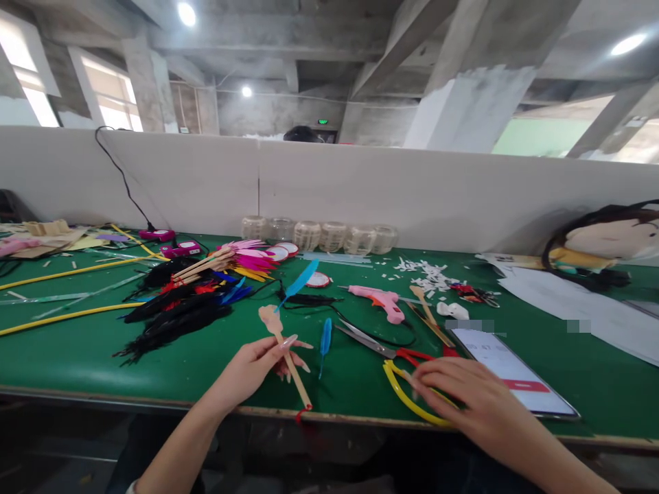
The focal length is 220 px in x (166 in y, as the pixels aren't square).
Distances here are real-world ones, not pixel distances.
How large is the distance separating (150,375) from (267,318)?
18.5 cm

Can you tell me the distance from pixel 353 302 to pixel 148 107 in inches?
190.35

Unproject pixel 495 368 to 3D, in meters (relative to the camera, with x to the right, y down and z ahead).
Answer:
(0.238, 0.238, 0.380)

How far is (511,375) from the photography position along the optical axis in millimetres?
372

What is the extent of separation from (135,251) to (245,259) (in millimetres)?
361

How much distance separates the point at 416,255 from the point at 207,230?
0.743 metres

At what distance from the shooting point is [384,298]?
0.488 metres

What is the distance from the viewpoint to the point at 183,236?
2.258 feet

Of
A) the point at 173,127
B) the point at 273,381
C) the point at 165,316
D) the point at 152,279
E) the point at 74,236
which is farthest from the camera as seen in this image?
the point at 173,127

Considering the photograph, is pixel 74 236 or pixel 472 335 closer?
pixel 472 335

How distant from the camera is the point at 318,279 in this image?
1.753 ft

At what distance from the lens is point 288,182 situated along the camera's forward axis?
0.650m

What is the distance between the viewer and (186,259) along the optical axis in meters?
0.490

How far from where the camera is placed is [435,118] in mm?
1880

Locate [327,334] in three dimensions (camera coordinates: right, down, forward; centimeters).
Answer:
(-0.7, 19.6, 37.3)

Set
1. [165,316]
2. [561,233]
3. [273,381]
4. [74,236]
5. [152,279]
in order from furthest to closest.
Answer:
[561,233] → [74,236] → [152,279] → [165,316] → [273,381]

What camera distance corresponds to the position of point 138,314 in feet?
1.060

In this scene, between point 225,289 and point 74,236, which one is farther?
point 74,236

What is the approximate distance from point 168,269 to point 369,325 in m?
0.460

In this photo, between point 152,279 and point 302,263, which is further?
point 302,263

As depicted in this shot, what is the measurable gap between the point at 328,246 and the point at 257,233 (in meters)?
0.233

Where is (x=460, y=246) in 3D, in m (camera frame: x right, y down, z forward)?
(0.464, -0.002, 0.910)

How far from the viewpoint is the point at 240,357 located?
9.70 inches
